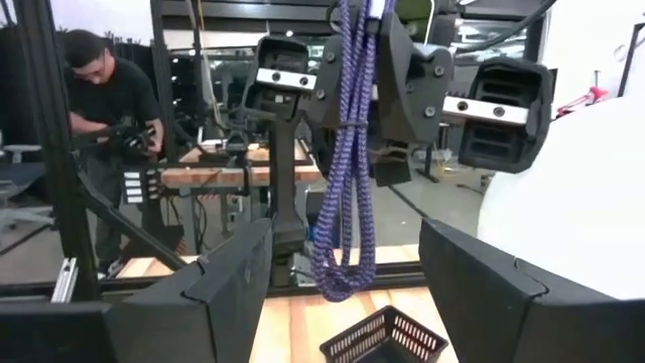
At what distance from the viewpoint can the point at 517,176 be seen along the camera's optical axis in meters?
0.214

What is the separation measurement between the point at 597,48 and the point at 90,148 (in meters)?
4.536

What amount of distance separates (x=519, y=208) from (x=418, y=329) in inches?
14.29

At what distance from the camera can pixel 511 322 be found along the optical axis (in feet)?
0.214

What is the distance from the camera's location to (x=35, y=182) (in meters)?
2.831

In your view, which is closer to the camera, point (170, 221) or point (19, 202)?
point (170, 221)

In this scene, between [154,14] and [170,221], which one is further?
[154,14]

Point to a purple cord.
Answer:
(345, 172)

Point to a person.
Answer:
[106, 120]

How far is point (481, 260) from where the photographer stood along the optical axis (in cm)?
7.6

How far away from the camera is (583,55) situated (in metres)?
3.493

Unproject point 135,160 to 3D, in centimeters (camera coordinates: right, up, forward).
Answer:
(-93.9, 9.5, 165.2)

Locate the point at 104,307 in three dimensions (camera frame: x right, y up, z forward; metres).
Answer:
(-0.023, -0.014, 0.035)

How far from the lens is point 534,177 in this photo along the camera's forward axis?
0.206 m

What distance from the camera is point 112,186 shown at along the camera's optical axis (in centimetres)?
161.0

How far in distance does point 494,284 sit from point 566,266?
14.8cm

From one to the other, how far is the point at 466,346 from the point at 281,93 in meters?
0.188

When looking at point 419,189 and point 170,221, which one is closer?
point 170,221

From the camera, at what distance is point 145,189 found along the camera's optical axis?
5.397 feet
